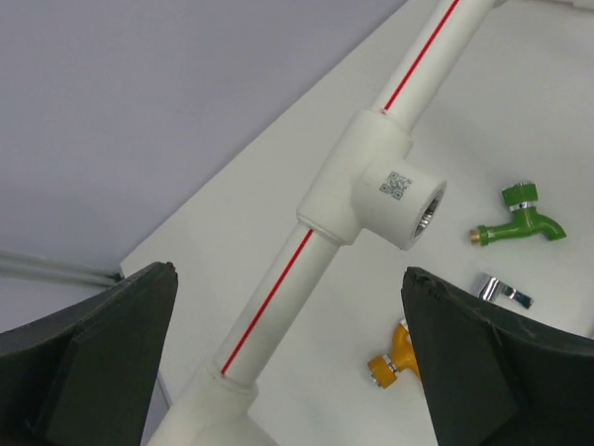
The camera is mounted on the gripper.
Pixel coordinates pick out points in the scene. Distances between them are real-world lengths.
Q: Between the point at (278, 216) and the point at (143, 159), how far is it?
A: Approximately 24cm.
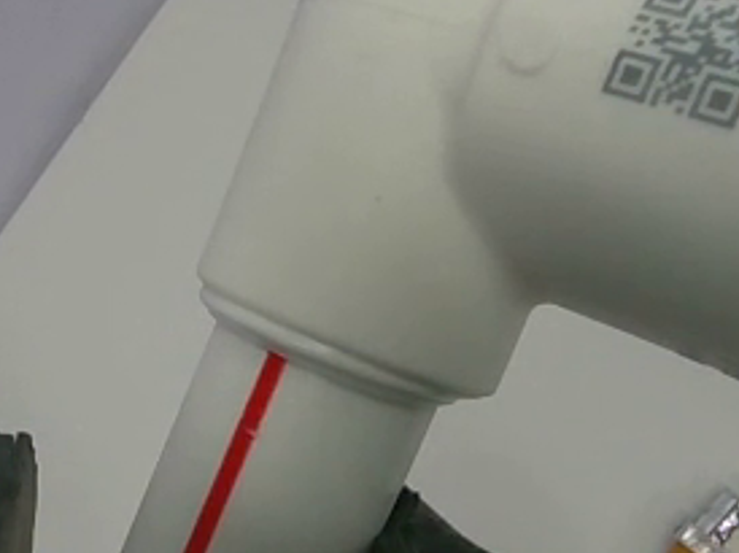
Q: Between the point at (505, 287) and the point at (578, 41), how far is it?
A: Approximately 2cm.
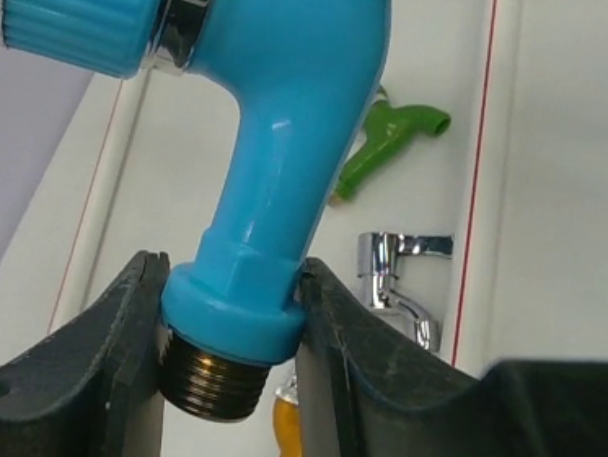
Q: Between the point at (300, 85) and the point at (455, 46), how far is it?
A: Approximately 41cm.
